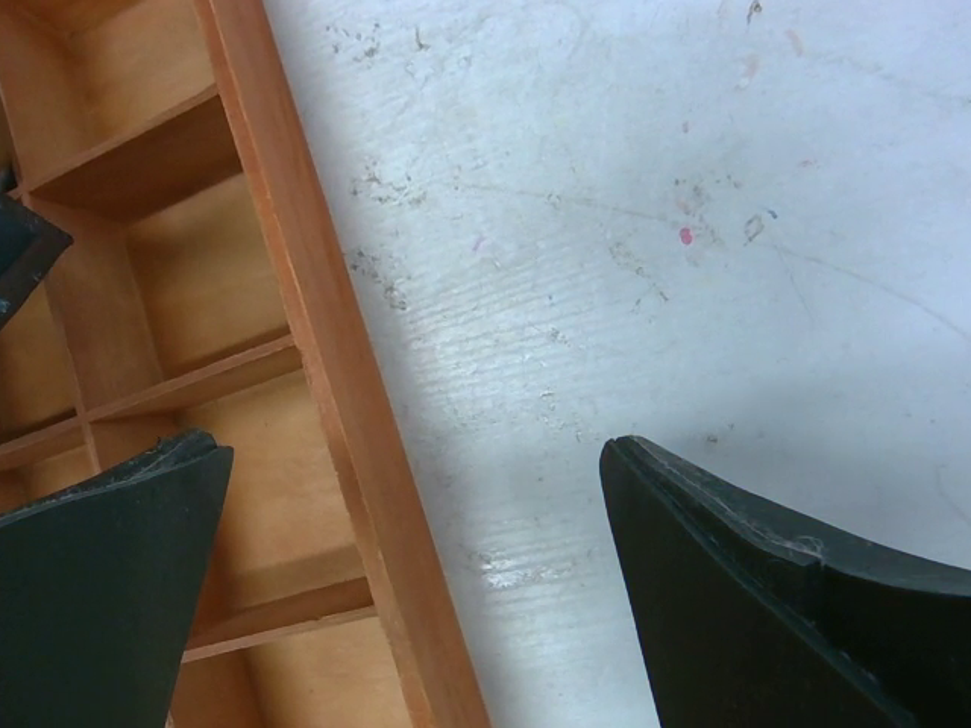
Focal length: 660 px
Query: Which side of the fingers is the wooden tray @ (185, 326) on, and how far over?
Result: Looks like 3.6 in left.
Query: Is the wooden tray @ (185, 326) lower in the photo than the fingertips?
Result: Nope.
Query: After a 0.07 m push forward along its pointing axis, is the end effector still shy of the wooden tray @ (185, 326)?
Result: Yep.
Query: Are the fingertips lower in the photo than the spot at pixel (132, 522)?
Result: Nope.
